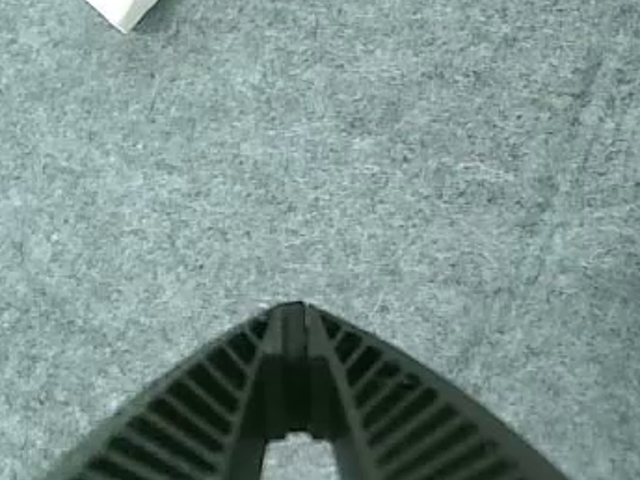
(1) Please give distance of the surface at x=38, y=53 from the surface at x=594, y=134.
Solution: The distance is about 20.8cm.
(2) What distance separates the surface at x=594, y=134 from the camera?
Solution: 24.5cm.
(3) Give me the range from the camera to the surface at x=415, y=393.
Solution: Maybe 10.6cm.
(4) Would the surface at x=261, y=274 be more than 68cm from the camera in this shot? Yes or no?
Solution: no
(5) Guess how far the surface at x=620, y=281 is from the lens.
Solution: It's roughly 23.4cm from the lens.
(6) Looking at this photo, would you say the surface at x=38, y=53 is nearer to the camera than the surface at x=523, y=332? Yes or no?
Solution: no
